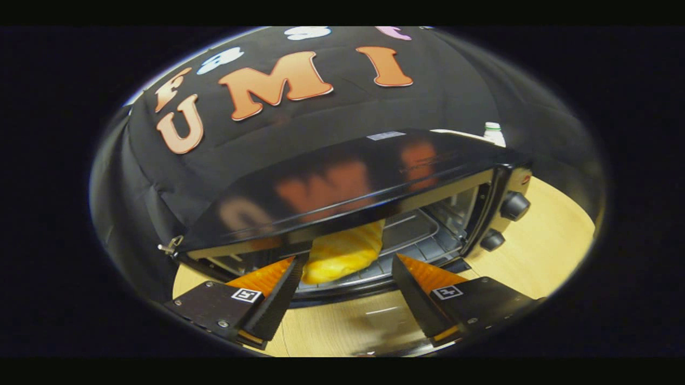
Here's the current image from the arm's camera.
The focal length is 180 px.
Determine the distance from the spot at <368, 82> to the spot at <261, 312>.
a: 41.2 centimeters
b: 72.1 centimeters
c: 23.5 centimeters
b: 72.1 centimeters
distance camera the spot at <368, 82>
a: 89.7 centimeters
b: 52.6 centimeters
b: 52.6 centimeters
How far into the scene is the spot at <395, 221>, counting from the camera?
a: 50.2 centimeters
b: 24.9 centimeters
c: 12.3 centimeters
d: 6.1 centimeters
b: 24.9 centimeters
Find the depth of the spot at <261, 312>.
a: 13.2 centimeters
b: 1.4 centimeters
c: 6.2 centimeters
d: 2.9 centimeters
c: 6.2 centimeters
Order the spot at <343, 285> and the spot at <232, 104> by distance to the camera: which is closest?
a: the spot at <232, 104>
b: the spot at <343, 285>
b: the spot at <343, 285>
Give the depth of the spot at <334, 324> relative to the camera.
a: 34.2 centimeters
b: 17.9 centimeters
b: 17.9 centimeters
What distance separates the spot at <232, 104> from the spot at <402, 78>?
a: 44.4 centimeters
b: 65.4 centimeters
b: 65.4 centimeters
